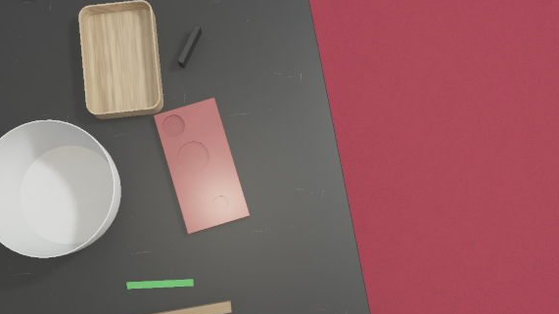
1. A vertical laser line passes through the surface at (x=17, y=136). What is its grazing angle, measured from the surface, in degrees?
4 degrees
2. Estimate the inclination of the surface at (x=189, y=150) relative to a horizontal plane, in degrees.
1 degree
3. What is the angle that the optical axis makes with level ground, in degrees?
81 degrees
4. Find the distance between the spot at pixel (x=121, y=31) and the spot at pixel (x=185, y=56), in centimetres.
12.8cm
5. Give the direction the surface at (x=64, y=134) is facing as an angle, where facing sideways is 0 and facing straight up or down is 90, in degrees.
12 degrees
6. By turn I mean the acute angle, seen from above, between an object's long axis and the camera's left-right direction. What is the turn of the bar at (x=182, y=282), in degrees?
3 degrees
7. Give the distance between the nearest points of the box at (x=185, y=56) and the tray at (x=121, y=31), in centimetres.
3.3cm
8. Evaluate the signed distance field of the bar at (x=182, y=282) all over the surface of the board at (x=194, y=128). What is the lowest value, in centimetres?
7.4cm
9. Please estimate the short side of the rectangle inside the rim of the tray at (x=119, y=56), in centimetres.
11.8cm
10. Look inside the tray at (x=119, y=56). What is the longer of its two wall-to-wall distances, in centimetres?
18.1cm
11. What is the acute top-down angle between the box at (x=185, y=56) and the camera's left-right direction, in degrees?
65 degrees
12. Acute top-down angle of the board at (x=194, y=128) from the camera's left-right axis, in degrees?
73 degrees
